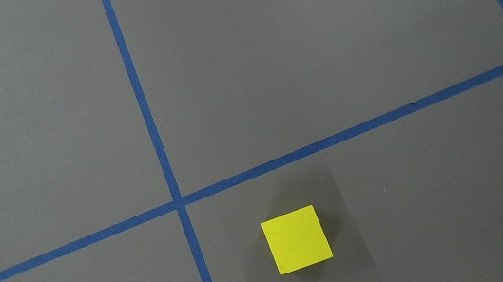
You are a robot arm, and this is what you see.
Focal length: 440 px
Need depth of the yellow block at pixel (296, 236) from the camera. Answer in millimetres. 402mm
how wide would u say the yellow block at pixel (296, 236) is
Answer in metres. 0.050m
